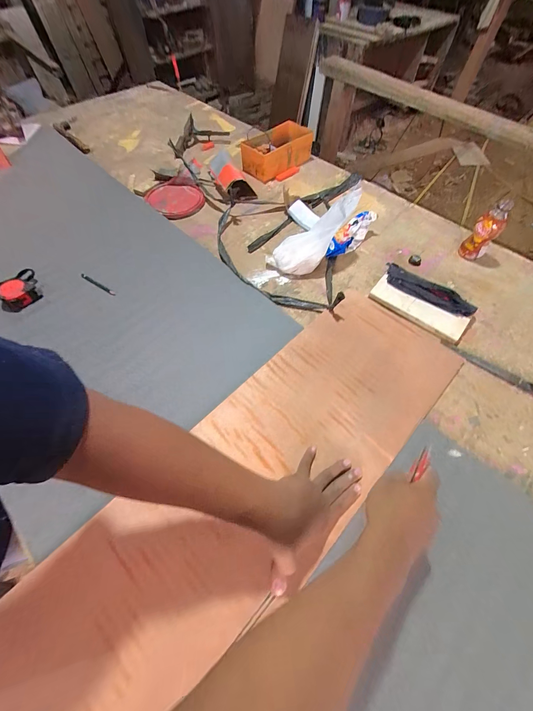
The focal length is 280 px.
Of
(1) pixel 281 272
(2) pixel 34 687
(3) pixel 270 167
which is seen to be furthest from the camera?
(3) pixel 270 167

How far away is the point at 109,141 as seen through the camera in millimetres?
1116

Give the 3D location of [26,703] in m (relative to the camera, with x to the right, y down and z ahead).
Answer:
(-0.289, 0.419, 0.339)

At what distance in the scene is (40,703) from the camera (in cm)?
33.9

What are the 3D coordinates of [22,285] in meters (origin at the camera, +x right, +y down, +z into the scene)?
(-0.563, -0.161, 0.649)

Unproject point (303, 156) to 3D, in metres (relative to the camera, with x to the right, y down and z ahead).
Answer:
(0.126, -0.687, 0.974)

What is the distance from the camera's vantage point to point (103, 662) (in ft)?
1.16

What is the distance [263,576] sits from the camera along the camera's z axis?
1.298 feet

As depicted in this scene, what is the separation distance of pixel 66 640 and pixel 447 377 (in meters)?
0.74

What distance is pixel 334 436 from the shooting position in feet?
1.64

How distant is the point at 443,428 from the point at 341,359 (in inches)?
8.70

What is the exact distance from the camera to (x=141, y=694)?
334 mm

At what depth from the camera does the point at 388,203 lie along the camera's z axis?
0.89 m

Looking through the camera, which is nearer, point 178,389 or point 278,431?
point 278,431

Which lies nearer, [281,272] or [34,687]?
[34,687]

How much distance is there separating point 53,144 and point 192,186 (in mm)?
647

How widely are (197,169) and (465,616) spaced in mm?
1201

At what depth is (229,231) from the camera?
0.80 metres

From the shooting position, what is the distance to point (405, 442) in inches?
19.66

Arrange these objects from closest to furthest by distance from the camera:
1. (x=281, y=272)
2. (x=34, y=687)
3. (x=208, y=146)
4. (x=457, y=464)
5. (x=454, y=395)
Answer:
(x=34, y=687), (x=457, y=464), (x=454, y=395), (x=281, y=272), (x=208, y=146)

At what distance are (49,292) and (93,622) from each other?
0.68 m

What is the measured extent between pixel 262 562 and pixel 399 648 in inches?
7.85
